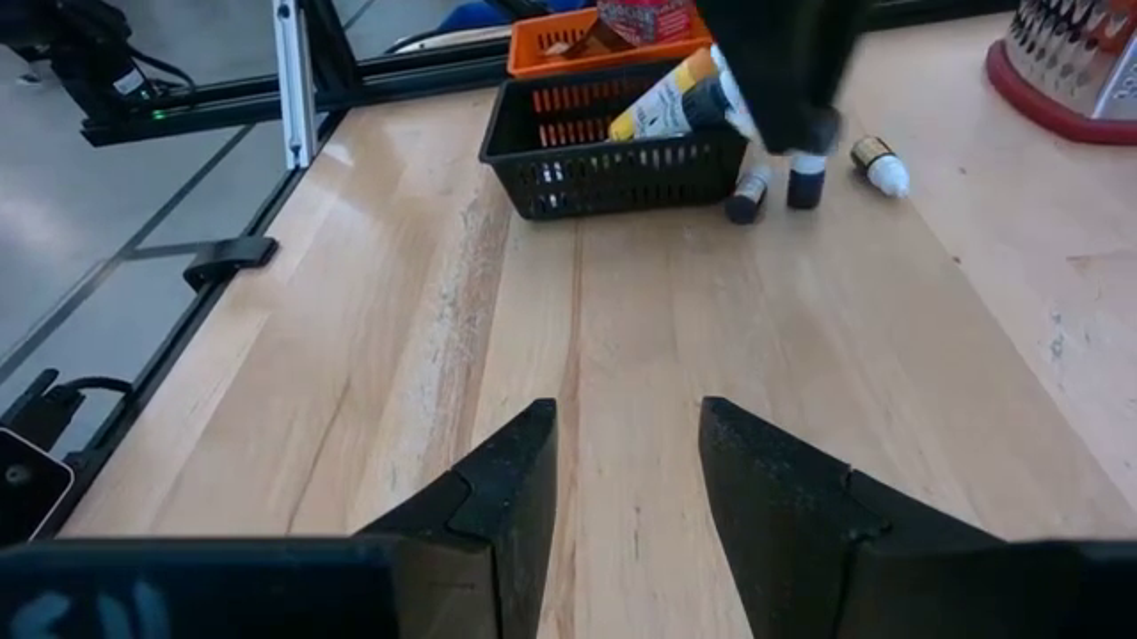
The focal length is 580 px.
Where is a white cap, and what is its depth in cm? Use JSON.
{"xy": [885, 169], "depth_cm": 32.5}
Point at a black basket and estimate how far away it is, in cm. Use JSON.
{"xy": [571, 174], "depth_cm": 33.4}
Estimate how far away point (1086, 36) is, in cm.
33.1
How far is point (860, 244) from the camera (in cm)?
30.8
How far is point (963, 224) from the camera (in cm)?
30.7
